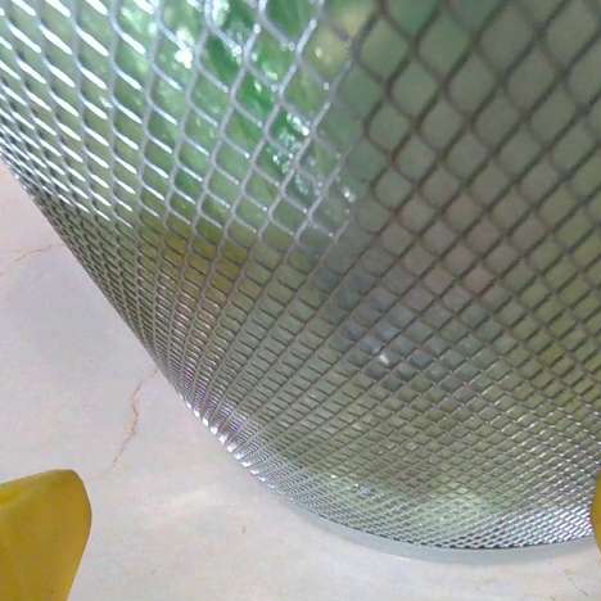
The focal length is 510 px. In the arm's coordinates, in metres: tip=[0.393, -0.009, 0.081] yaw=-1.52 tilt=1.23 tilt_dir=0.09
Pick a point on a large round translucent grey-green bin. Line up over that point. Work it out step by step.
Large round translucent grey-green bin: pixel (432, 257)
Going straight down, the gripper lands at: (366, 596)
Offset right in the image ~ 0.017 m
Offset up in the image ~ 0.004 m
Image right, in the arm's axes = (cos(yaw), sin(yaw)) = (cos(-1.52), sin(-1.52)) = (0.051, -0.999)
Image up, in the arm's axes = (-sin(yaw), cos(yaw)) = (0.999, 0.051)
Move = offset right * image right + offset up * image up = 0.017 * (0.051, -0.999) + 0.004 * (0.999, 0.051) = (0.005, -0.017) m
Target = tip + move = (0.393, -0.009) + (0.005, -0.017) = (0.398, -0.026) m
Distance to move = sqrt(0.005**2 + (-0.017)**2) = 0.018 m
Already lined up (within 0.02 m)? 0.018 < 0.02, so yes
